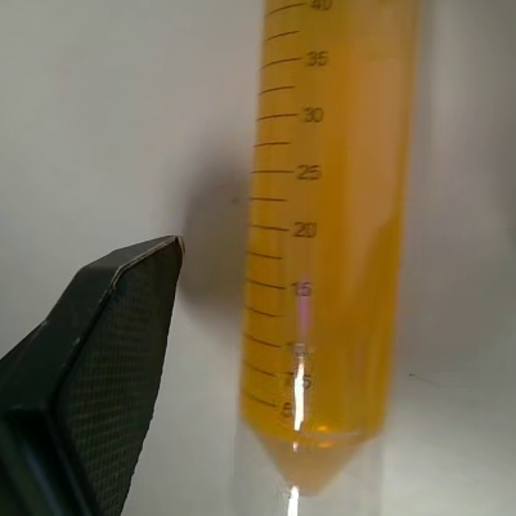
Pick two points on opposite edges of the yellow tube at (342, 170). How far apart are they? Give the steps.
True size ≈ 2.9 cm
Edge pixels: (254, 165), (405, 175)
Apparent size = √((405 - 254)² + (175 - 165)²) = 151 px
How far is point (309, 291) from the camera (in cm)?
8.9
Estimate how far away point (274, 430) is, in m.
0.091
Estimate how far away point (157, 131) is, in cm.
11.2
